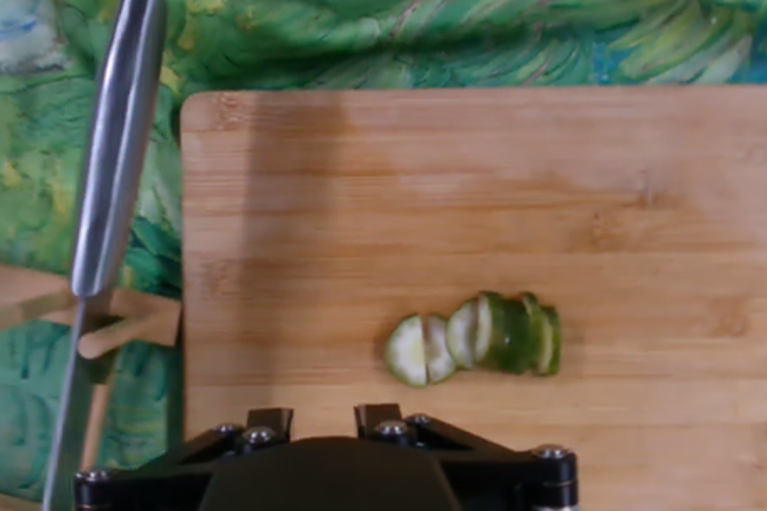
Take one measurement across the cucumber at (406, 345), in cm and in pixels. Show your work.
Physical size ≈ 3.0 cm
Opposite edges: (406, 318), (406, 384)
Apparent size = 384 − 318 = 66 px
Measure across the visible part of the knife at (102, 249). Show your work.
Physical size ≈ 1.8 cm
Opposite edges: (75, 246), (123, 253)
Apparent size = √((123 − 75)² + (253 − 246)²) = 49 px
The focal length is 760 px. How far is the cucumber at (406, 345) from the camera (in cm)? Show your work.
Distance from the camera = focal length × physical size / apparent size = 760 × 3.0 / 66 = 34.5 cm
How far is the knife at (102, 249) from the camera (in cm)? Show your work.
Distance from the camera = focal length × physical size / apparent size = 760 × 1.8 / 49 = 27.9 cm
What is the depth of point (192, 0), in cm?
34.1
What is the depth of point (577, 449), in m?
0.36
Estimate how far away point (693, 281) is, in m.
0.36
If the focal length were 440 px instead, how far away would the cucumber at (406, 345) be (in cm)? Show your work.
Distance from the camera = focal length × physical size / apparent size = 440 × 3.0 / 66 = 20.0 cm
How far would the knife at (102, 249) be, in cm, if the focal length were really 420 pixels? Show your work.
Distance from the camera = focal length × physical size / apparent size = 420 × 1.8 / 49 = 15.4 cm
